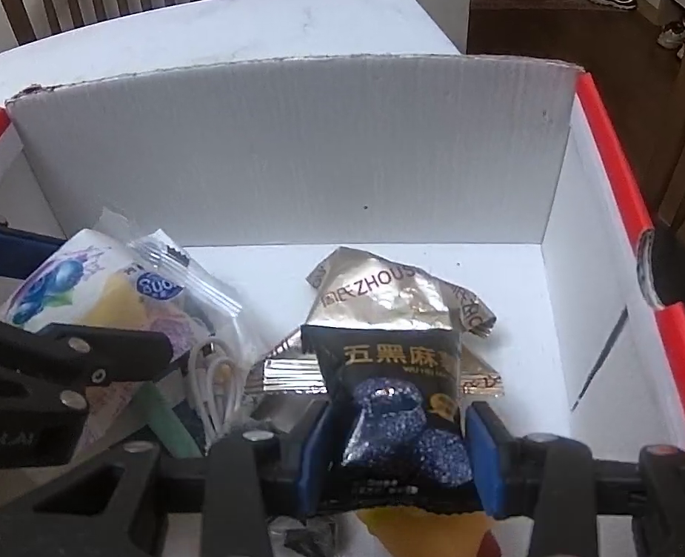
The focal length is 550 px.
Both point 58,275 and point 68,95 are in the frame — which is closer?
point 58,275

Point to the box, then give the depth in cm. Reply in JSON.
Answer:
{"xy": [297, 148], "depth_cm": 25.0}

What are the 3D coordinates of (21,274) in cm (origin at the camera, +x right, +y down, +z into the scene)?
(-12.4, -0.2, 18.5)

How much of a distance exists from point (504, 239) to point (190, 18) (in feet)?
1.393

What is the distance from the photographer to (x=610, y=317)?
17.5 cm

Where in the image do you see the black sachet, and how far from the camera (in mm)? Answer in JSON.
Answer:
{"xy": [393, 393], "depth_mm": 133}

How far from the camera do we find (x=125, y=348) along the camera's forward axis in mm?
159

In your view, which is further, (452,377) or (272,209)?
(272,209)

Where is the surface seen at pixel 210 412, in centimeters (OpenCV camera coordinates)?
(-5.2, 5.1, 20.6)

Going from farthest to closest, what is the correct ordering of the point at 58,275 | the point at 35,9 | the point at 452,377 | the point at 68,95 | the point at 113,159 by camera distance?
the point at 35,9, the point at 113,159, the point at 68,95, the point at 58,275, the point at 452,377

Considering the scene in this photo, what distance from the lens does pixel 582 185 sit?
0.681ft

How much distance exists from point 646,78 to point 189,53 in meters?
1.928

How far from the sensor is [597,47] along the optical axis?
6.313 feet

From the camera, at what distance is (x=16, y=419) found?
103 mm

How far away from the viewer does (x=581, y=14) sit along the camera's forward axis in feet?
6.979

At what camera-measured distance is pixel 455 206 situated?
26.7 cm

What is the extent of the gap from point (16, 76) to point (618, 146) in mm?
585

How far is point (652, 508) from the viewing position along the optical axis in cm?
6.7

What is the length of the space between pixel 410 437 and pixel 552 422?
122mm
